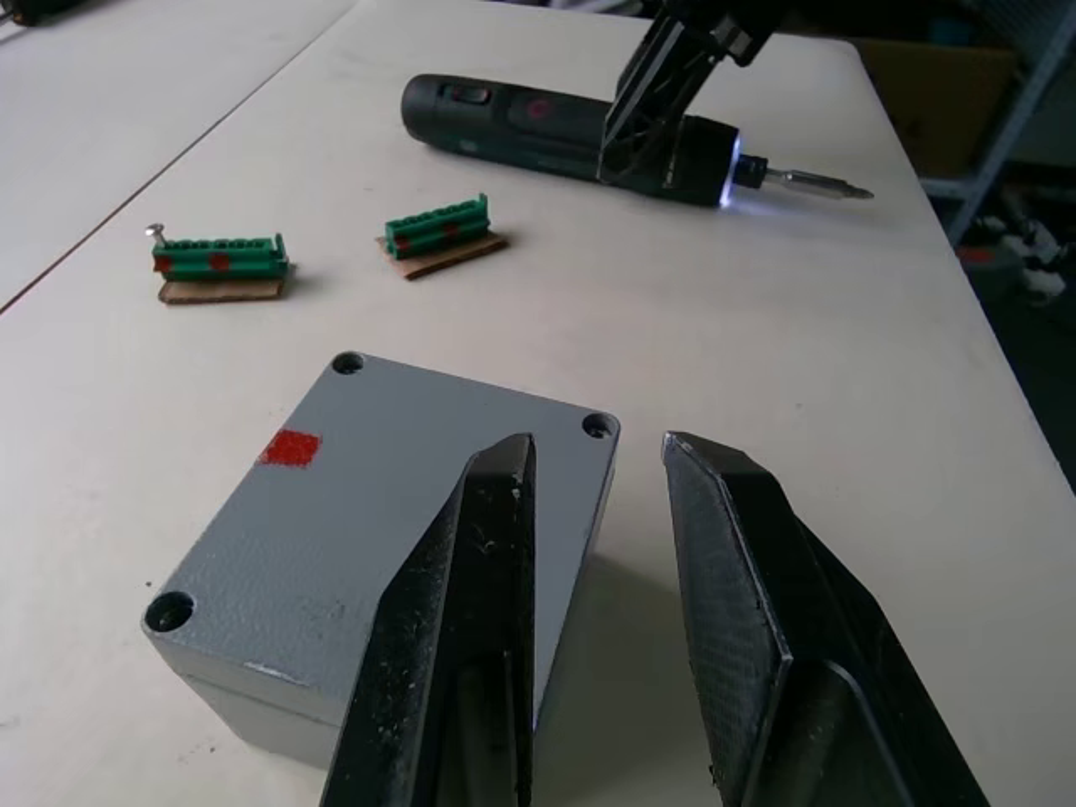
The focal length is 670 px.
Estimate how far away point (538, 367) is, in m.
0.247
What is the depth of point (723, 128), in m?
0.312
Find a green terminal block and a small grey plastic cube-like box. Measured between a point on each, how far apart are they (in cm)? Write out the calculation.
Green terminal block: at (461, 222), depth ≈ 28.8 cm
Small grey plastic cube-like box: at (263, 614), depth ≈ 11.7 cm
Gap across the image ≈ 11.7 cm
Depth gap = 28.8 - 11.7 = 17.1 cm
Total distance = sqrt(gap across the image^2 + depth gap^2) = sqrt(11.7^2 + 17.1^2) = 20.7 cm
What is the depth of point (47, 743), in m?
0.152
